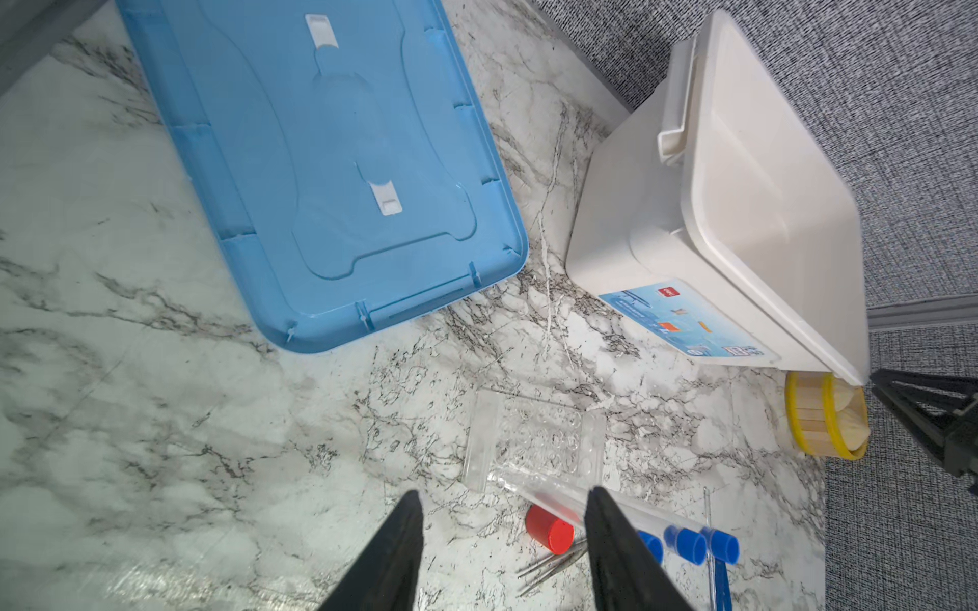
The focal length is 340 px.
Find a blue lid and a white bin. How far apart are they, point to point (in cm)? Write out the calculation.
Blue lid: pixel (321, 111), depth ≈ 27.6 cm
White bin: pixel (698, 147), depth ≈ 23.9 cm
Offset across the image ≈ 28.7 cm
Depth offset = 27.6 - 23.9 = 3.7 cm
Distance = √(offset across the image² + depth offset²) = √(28.7² + 3.7²) = 28.9 cm
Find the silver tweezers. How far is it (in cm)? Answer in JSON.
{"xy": [578, 550], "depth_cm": 6.9}
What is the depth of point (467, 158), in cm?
34.2
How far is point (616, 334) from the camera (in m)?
0.422
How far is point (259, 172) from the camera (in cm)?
24.8
